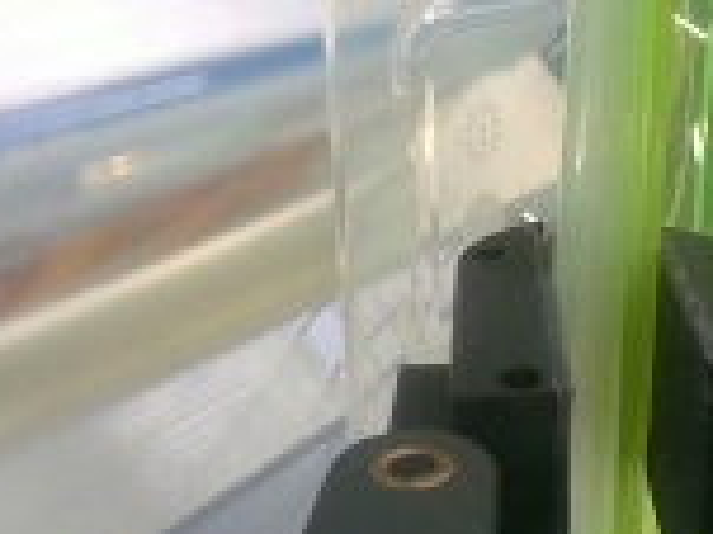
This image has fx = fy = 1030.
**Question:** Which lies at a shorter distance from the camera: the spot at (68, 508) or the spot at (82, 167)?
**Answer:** The spot at (68, 508)

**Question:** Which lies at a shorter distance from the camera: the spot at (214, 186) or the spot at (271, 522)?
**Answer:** The spot at (271, 522)

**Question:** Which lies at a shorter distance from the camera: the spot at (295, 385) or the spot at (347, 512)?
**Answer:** The spot at (347, 512)

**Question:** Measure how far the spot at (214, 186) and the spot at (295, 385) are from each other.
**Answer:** 0.114m

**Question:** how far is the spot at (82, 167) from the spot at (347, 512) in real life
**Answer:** 0.441m

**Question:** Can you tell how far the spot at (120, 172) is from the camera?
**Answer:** 0.501m

